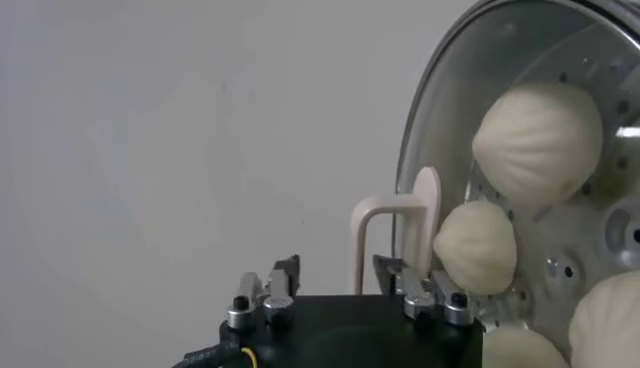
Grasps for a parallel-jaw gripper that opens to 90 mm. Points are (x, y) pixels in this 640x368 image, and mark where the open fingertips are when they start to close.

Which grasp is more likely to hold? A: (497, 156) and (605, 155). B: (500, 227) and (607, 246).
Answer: A

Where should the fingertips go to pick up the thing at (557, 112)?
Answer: [[521, 213], [554, 68]]

